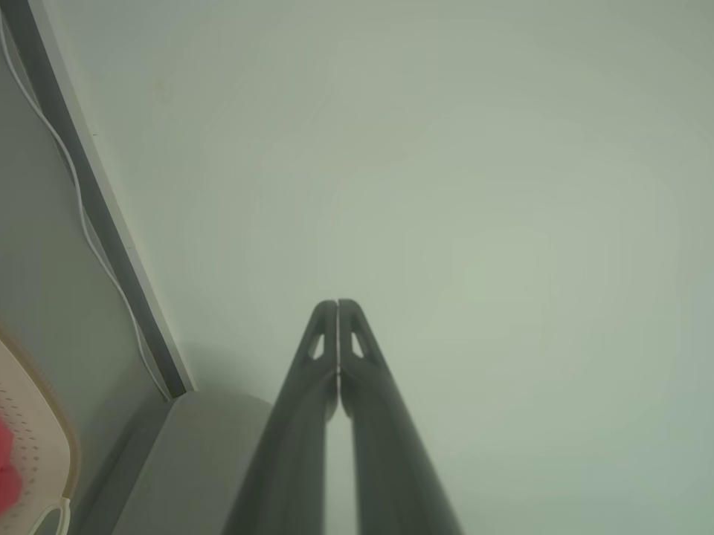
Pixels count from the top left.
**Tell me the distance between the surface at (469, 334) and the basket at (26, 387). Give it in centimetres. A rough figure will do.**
76 cm

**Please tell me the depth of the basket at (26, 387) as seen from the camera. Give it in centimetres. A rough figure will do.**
38 cm

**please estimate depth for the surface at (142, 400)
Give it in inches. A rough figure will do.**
32 in

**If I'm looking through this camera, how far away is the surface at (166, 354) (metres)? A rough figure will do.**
0.86 m

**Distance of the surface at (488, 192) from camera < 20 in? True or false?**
false

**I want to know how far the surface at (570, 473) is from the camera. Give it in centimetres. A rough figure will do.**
102 cm

